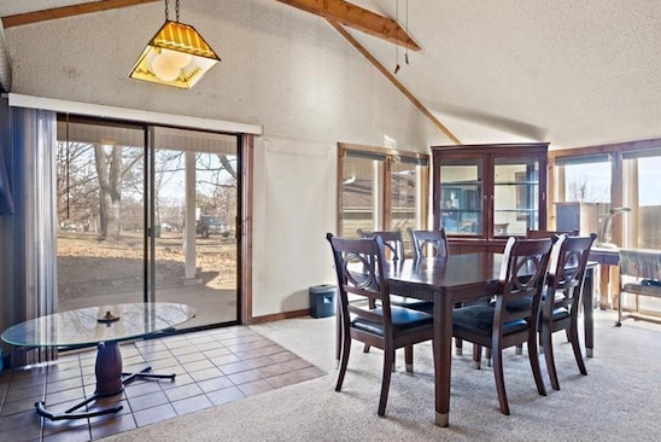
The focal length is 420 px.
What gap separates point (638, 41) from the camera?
3174 millimetres

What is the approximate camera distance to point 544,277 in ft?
8.39

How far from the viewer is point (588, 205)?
15.8 ft

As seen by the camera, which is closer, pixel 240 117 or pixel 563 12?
pixel 563 12

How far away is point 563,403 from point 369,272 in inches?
53.9

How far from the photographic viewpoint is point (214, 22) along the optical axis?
4.03 metres

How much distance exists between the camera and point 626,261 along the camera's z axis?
404 cm

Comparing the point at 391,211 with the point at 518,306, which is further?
the point at 391,211

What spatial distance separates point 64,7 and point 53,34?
218 mm

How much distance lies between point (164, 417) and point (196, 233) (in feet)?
6.86

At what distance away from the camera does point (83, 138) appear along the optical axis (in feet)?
11.9

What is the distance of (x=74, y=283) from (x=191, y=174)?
1.36m

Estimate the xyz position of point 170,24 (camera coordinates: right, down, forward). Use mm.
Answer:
(-821, -1011, 2216)

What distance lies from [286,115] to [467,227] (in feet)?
8.38

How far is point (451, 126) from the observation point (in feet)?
18.4

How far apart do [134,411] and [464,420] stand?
186 centimetres

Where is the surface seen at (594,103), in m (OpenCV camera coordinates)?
(2.58, -1.15, 4.04)

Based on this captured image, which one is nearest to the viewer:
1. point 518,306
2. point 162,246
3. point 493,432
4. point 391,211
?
point 493,432

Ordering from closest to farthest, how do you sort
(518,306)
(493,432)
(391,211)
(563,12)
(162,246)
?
(493,432) → (518,306) → (563,12) → (162,246) → (391,211)

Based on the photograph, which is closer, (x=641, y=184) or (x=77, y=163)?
(x=77, y=163)

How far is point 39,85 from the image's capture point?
3.29 metres

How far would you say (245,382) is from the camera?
2.86 metres

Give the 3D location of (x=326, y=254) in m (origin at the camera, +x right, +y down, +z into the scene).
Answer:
(-0.04, 0.38, 4.85)
